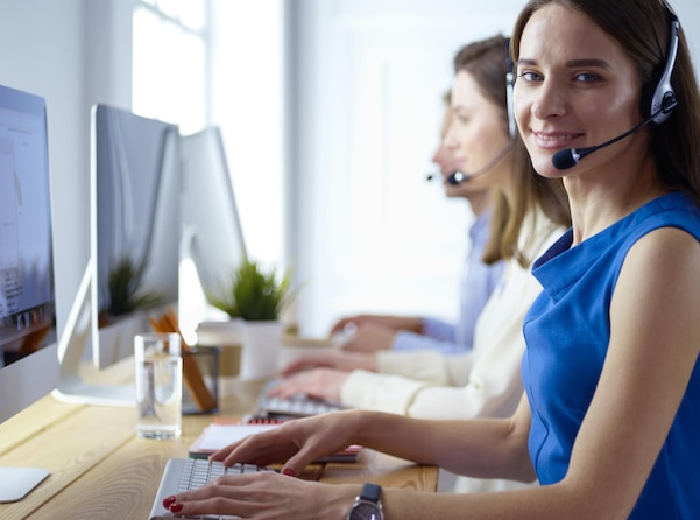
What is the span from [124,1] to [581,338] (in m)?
1.58

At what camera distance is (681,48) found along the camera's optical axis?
3.90ft

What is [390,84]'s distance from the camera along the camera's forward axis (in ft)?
14.5

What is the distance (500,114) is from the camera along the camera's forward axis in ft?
7.13

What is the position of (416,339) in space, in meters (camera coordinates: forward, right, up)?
(2.44, 0.16, -0.20)

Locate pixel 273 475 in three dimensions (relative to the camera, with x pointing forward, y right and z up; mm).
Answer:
(1050, -81, -228)

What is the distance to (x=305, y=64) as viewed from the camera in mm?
4359

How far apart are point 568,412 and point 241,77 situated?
2.91 metres

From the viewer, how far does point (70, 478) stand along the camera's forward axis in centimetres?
129

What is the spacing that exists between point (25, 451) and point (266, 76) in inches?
110

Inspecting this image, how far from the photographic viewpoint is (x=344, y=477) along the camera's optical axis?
4.30 feet

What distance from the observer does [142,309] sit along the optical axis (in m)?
1.86

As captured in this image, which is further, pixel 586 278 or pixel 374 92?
pixel 374 92

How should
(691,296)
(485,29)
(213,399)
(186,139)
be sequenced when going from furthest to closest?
(485,29) → (186,139) → (213,399) → (691,296)

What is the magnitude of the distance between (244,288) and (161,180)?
1.01ft

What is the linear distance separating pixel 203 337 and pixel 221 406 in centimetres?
25

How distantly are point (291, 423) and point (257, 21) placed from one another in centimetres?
289

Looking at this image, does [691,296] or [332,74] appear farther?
[332,74]

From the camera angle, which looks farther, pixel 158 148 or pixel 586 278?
pixel 158 148

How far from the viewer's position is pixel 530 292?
5.97 ft

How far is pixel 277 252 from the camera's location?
13.5 feet

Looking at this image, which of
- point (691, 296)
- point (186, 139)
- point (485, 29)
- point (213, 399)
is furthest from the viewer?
point (485, 29)

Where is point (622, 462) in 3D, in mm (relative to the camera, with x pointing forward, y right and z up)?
(964, 264, -196)
